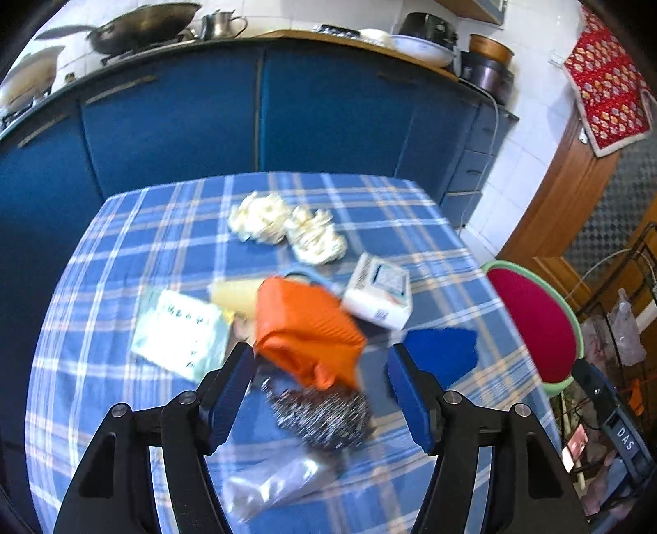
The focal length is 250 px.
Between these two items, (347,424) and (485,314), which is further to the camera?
(485,314)

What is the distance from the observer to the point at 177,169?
0.449 meters

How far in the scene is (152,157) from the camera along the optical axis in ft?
1.298

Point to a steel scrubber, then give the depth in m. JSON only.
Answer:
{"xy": [325, 415], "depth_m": 0.133}

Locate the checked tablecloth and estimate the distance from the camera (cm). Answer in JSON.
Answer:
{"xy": [123, 247], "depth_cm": 24.8}

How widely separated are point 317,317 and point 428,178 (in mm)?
959

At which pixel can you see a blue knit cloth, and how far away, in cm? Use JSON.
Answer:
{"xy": [442, 351], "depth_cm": 17.6}

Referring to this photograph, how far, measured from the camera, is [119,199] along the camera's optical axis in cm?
31.4

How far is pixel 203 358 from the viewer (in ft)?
0.501

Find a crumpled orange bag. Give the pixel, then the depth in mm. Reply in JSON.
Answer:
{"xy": [304, 325], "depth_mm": 145}

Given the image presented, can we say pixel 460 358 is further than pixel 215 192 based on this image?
No

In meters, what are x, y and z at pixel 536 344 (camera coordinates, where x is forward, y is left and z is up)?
(0.357, -0.423, -0.126)

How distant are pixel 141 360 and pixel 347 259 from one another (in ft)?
0.748

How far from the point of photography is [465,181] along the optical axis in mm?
1038

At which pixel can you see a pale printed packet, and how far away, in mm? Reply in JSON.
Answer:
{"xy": [181, 333], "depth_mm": 157}

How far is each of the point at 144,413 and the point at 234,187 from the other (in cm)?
34.4

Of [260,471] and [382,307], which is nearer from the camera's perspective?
[260,471]

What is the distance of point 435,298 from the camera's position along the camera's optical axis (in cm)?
25.0

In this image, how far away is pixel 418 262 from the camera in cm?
28.2

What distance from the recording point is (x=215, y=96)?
14.72 inches

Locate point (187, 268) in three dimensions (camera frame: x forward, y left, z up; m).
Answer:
(0.239, 0.141, 0.012)

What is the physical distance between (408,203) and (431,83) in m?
0.547
